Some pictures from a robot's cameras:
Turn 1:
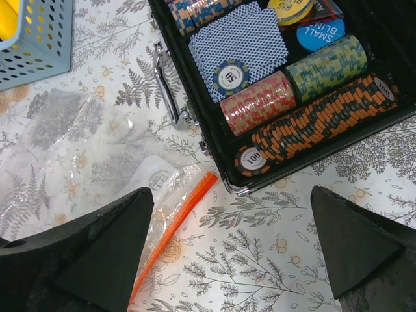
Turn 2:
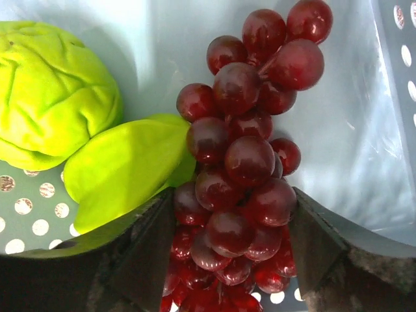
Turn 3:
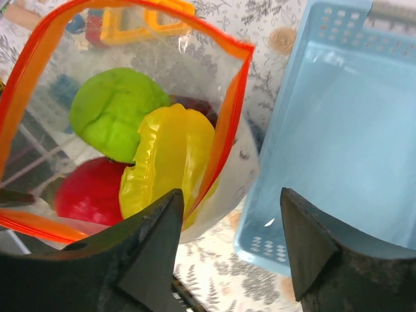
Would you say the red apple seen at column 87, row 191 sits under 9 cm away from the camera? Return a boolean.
false
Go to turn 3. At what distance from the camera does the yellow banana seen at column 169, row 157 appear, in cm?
17.7 cm
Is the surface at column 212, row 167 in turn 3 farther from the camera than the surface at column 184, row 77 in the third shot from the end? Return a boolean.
false
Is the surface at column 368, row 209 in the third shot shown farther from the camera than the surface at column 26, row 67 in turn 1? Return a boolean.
false
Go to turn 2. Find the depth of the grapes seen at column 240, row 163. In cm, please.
10.9 cm
